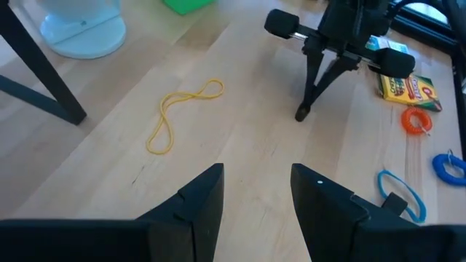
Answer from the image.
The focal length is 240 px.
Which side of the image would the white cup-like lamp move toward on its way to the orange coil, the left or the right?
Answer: right
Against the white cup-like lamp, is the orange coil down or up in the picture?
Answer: down
